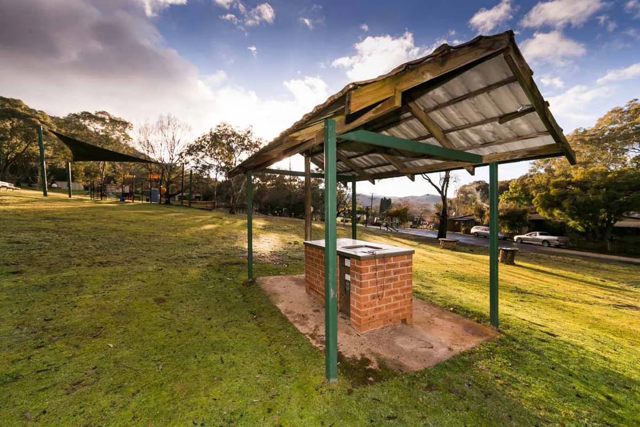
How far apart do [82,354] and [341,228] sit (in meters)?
18.5

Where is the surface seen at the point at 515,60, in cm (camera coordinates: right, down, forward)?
(162, -127, 201)

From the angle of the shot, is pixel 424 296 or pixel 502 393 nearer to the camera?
pixel 502 393

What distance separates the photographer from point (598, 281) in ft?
28.0

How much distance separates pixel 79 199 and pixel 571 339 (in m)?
24.8

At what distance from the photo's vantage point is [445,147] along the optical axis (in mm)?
3887

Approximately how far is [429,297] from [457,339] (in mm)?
1804

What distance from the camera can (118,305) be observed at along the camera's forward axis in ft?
12.7

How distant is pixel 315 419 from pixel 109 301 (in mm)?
3936

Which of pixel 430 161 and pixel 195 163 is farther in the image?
pixel 195 163

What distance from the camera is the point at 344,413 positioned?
6.74 feet

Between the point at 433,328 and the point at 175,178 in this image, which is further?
the point at 175,178

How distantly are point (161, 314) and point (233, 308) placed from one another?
1.05 metres

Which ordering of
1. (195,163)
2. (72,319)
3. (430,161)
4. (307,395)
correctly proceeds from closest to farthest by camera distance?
(307,395)
(72,319)
(430,161)
(195,163)

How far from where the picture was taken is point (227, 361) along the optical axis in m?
2.68

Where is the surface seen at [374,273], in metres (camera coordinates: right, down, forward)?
(0.76, 0.84, 3.38)

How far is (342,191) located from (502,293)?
101 ft

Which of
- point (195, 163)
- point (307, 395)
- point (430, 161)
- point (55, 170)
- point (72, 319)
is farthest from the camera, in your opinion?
point (55, 170)

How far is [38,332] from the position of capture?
295 cm

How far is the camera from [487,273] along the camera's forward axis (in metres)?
7.94

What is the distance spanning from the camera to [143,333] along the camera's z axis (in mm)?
3131

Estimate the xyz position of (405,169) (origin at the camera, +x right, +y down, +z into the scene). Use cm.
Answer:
(185, -96, 523)

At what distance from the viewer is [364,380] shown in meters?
2.45
